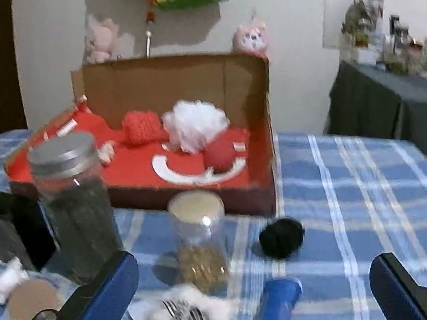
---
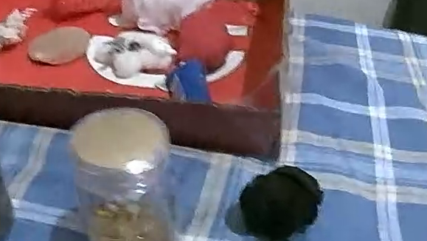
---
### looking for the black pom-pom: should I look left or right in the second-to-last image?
Right.

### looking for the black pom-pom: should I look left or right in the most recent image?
Right.

